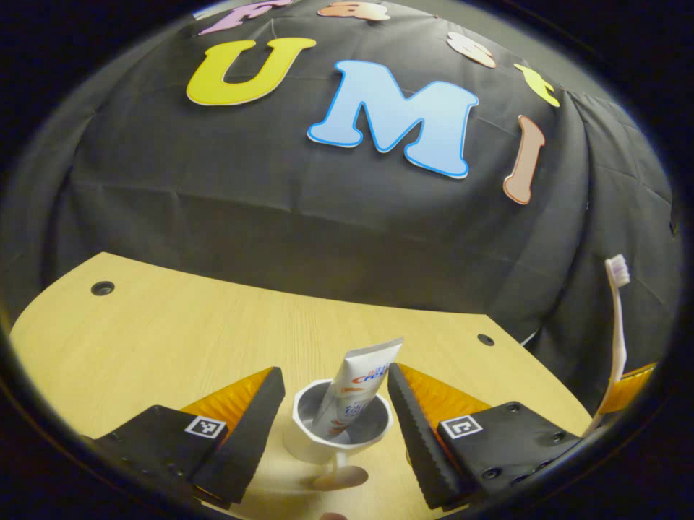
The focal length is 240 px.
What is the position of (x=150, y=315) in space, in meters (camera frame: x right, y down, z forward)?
(-0.337, 0.107, 0.281)

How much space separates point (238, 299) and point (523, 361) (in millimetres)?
695

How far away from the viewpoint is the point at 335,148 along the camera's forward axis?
47.9 centimetres

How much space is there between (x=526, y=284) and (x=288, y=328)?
2.814 feet

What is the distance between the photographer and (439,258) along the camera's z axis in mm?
611

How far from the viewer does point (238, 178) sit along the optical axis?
46.4 centimetres

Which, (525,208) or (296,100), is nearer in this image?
(296,100)

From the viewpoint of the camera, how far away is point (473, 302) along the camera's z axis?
67.8 cm

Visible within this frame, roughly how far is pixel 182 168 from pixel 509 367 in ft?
3.076

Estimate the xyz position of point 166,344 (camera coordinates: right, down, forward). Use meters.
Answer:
(-0.263, 0.139, 0.240)

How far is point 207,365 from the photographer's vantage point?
23.7 centimetres

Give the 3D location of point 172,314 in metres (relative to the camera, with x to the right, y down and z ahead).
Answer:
(-0.305, 0.107, 0.310)

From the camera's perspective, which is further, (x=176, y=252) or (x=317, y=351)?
(x=176, y=252)

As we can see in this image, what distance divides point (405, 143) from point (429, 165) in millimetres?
84

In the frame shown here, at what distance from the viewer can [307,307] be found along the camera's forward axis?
47.4cm

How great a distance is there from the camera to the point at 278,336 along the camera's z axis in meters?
0.354

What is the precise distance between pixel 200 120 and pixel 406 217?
0.608 m

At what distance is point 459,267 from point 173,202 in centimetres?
81.0

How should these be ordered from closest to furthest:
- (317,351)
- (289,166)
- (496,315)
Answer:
1. (317,351)
2. (289,166)
3. (496,315)

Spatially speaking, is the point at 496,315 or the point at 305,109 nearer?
the point at 305,109

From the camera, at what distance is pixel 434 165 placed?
1.644 ft

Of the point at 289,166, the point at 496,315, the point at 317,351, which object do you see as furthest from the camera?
the point at 496,315

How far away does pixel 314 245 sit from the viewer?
544mm
